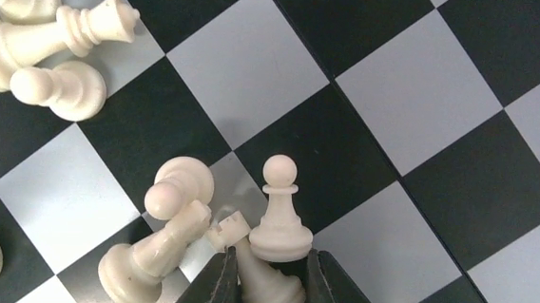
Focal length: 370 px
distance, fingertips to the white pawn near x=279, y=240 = 1.3 cm
